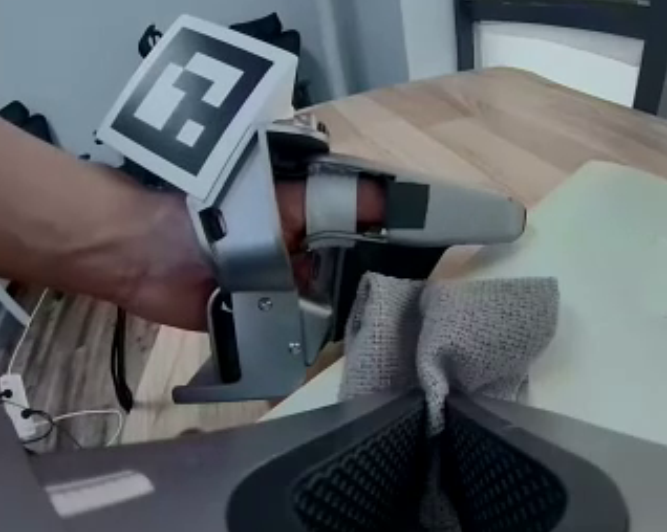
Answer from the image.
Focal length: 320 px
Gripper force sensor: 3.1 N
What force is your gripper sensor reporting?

3.1 N

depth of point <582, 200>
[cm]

14.5 cm

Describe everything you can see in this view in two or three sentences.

A person's arm reaches in from the left, with a grey hand-worn device that carries a black and white square marker. Below it, grey woven fabric is held in the dark textured jaws at the bottom of the view. Behind them are a wooden table with a pale sheet on it, part of a dark-framed chair, and some cables on the floor at the left.

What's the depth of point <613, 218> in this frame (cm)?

12.6 cm

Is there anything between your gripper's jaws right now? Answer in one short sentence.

Yes, a piece of grey knitted fabric is pinched between my jaws.

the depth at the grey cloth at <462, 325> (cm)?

10.1 cm

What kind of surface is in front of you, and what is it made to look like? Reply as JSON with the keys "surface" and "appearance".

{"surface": "table", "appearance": "light wood"}

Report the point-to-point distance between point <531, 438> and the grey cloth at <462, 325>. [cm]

4.5 cm

